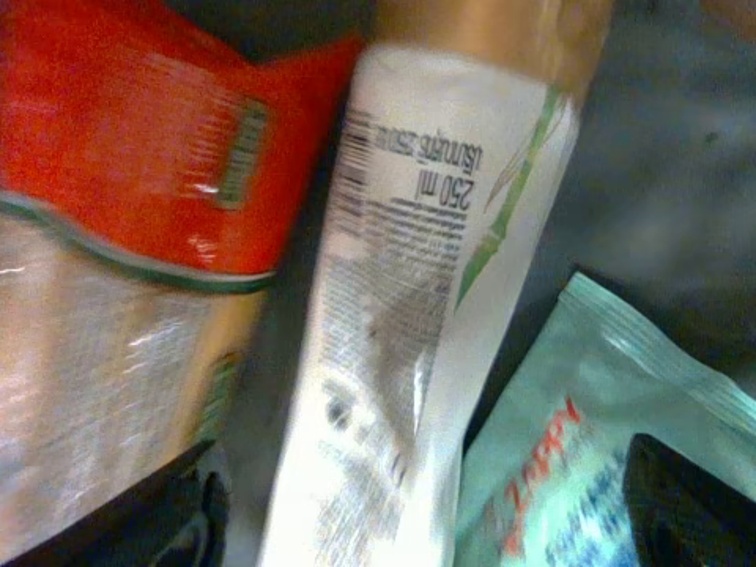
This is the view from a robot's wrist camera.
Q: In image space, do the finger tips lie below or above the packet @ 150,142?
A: In the photo, the finger tips are below the packet @ 150,142.
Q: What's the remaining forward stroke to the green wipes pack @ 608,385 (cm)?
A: 3 cm or so.
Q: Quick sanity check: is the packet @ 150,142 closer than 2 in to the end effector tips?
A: no
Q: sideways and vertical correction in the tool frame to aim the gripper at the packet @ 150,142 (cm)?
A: It's 6 cm left and 5 cm up in the gripper's frame.
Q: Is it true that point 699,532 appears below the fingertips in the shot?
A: Yes.
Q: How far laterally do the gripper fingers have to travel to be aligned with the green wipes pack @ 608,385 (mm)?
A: Looks like 46 mm right.
